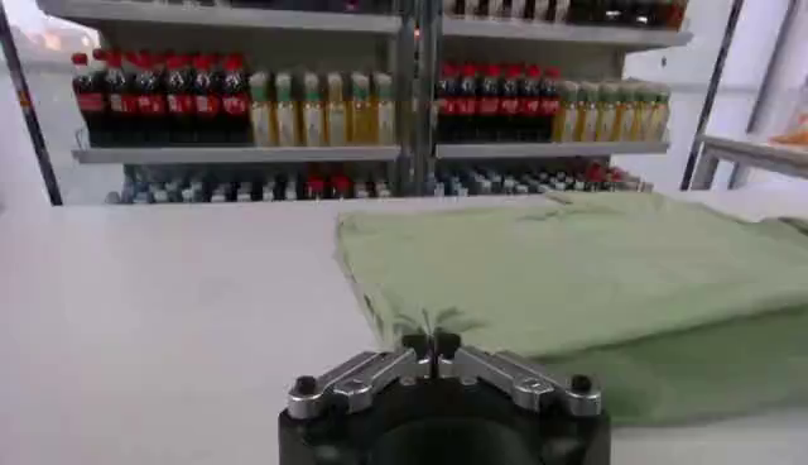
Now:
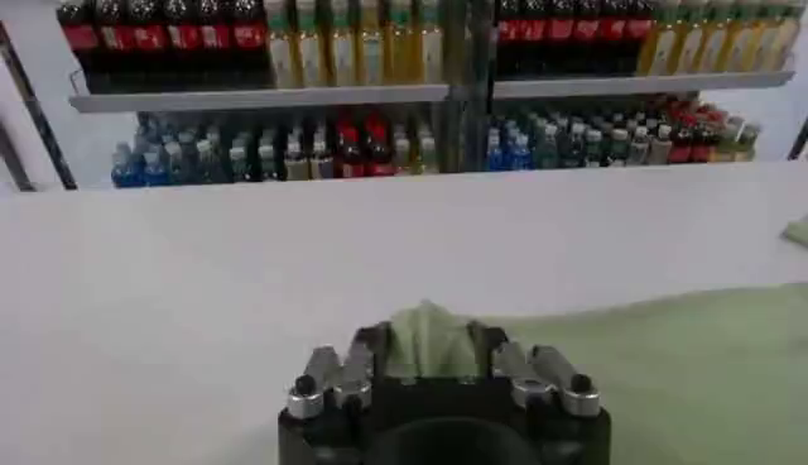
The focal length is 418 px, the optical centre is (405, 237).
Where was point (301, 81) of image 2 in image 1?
[277, 141]
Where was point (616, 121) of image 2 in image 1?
[542, 179]
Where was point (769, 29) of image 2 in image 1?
[647, 111]
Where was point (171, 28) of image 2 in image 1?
[169, 97]
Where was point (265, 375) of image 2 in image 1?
[269, 282]
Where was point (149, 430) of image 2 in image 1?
[206, 301]
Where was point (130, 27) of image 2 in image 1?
[135, 95]
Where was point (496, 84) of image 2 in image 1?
[438, 146]
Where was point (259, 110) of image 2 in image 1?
[237, 166]
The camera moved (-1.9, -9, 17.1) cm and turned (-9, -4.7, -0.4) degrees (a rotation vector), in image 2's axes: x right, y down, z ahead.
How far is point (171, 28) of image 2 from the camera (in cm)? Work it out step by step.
Match in image 1: (169, 97)
Lens distortion: small
Without the rotation = (169, 97) rotated by (9, 4.7, 0.4) degrees = (200, 26)
Disparity in x = 200 - 171 = 29 px
Pixels from centre = 200 - 405 = -205 px
Depth = (focal length × move right - pixels from centre × move ahead) / disparity = (418 × (-1.9) - (-205) × 17.1) / 29 = (-794.2 - (-3505.5)) / 29 = 2711.3 / 29 = 93.5 cm
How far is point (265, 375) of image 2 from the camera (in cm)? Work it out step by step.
Match in image 1: (269, 282)
Lens distortion: small
Without the rotation = (269, 282) rotated by (9, 4.7, 0.4) degrees = (306, 215)
Disparity in y = 215 - 375 = -160 px
Pixels from centre = 215 - 237 = -22 px
Depth = (focal length × move down - pixels from centre × move ahead) / disparity = (418 × (-9) - (-22) × 17.1) / (-160) = (-3762 - (-376.2)) / (-160) = -3385.8 / (-160) = 21.2 cm
